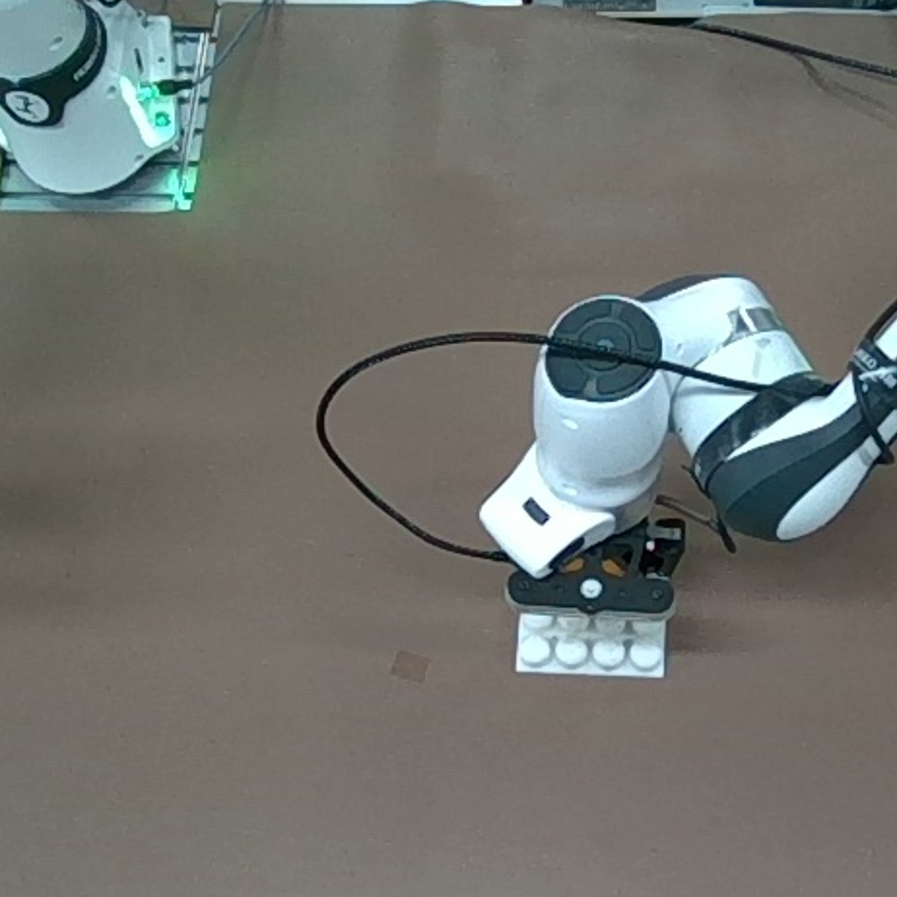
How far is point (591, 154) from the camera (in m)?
1.276
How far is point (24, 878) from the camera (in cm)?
105.1
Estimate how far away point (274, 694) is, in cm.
110.4
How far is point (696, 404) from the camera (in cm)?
79.4
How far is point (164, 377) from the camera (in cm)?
120.4
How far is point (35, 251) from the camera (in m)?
1.256
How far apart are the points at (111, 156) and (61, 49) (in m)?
0.126
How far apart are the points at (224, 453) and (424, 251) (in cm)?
28.4
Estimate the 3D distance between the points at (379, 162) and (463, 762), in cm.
63.0
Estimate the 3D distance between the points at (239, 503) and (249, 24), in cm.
55.2
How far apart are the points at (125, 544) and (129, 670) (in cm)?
12.2
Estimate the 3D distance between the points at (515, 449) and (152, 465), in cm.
33.7
